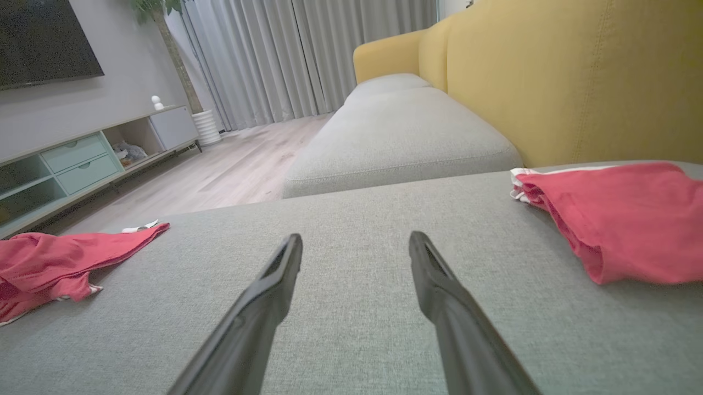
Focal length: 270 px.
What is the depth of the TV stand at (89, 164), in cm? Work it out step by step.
True size ≈ 36.8 cm
Endpoints: (77, 135), (100, 189)
Size in the image = √((100 − 77)² + (189 − 135)²) = 59 px
Depth = focal length × true size ÷ size in the image = 270 × 36.8 ÷ 59 = 168.4 cm
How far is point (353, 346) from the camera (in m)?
0.182
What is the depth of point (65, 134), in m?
1.888
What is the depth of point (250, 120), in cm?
374.7
